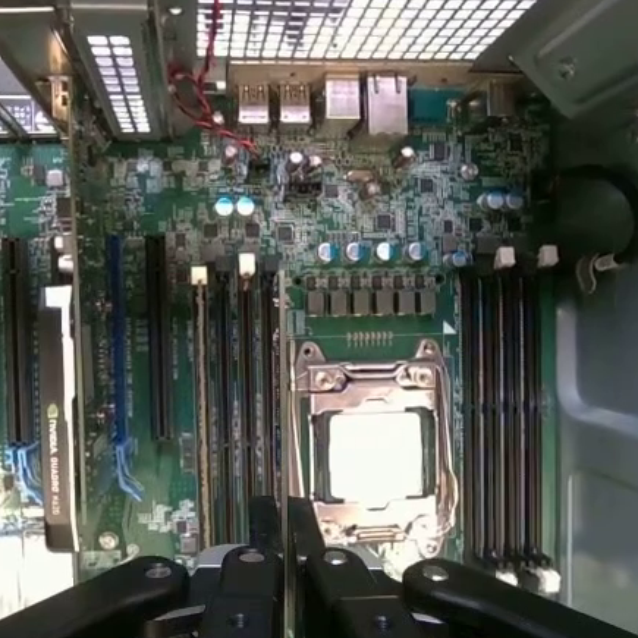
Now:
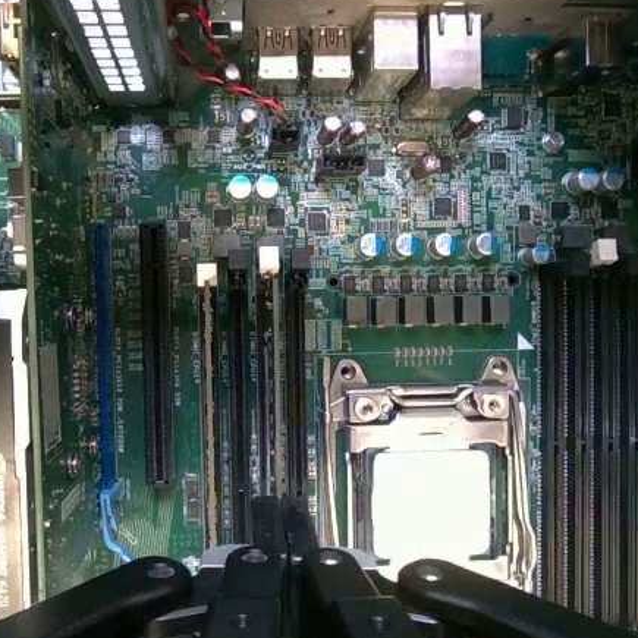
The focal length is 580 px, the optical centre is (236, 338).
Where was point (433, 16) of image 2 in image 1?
[370, 79]
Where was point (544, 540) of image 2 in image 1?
[465, 484]
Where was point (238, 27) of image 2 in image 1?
[222, 85]
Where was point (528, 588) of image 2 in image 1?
[452, 522]
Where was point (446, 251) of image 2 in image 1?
[386, 256]
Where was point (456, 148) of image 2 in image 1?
[394, 175]
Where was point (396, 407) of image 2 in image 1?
[348, 379]
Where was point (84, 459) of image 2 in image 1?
[106, 417]
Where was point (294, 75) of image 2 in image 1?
[265, 120]
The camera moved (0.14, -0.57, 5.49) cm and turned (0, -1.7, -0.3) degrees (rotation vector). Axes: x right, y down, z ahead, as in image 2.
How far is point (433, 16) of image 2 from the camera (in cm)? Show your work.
In image 1: (370, 79)
Lens distortion: small
Without the rotation = (370, 79) rotated by (0, 1.7, 0.3) degrees = (390, 78)
Parallax in y = 78 - 16 = 62 px
Pixels from centre = 78 - 338 = -260 px
Depth = (focal length * move down - pixels from centre * move ahead) / parallax = (580 * (-0.57) - (-260) * 5.49) / 62 = (-330.6 - (-1427.4)) / 62 = 1096.8 / 62 = 17.7 cm
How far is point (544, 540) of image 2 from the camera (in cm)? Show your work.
In image 1: (465, 484)
Lens distortion: small
Without the rotation = (465, 484) rotated by (0, 1.7, 0.3) degrees = (484, 487)
Parallax in x = 484 - 544 = -60 px
Pixels from centre = 484 - 236 = 248 px
Depth = (focal length * move right - pixels from centre * move ahead) / parallax = (580 * 0.14 - 248 * 5.49) / (-60) = (81.2 - 1361.52) / (-60) = -1280.32 / (-60) = 21.3 cm
